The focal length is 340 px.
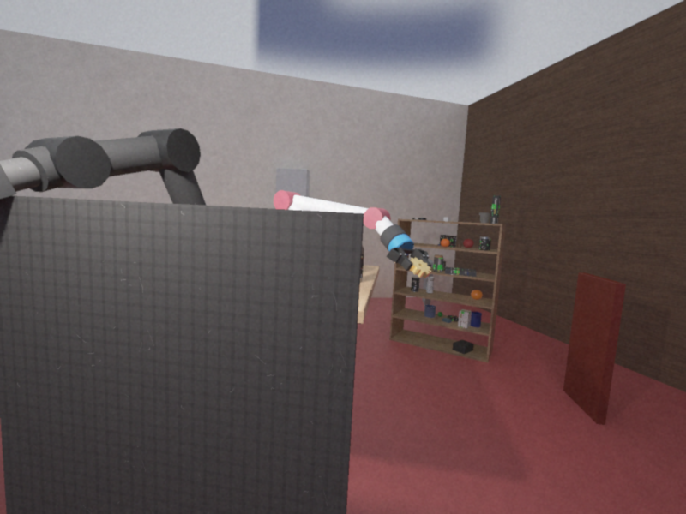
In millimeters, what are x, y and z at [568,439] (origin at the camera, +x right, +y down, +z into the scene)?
(1066, 863, 1617)

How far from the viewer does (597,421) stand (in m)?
1.757

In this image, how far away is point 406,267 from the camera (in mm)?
803

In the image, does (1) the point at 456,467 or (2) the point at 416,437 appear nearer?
(1) the point at 456,467

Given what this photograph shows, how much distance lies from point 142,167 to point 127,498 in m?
0.616

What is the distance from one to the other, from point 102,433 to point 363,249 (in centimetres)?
73.1

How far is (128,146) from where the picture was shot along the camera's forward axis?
2.301 feet

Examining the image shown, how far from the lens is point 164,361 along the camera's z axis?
52.2 centimetres

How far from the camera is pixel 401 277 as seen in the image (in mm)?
2916

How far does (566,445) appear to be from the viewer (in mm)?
1578

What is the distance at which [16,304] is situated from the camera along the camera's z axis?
55.2 cm

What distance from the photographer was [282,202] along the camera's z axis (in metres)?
0.965

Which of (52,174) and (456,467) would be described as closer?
(52,174)

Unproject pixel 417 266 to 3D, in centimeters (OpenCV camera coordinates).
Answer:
(17.3, 2.3, 80.2)

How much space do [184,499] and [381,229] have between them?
67.9cm

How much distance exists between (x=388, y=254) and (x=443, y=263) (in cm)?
206.3
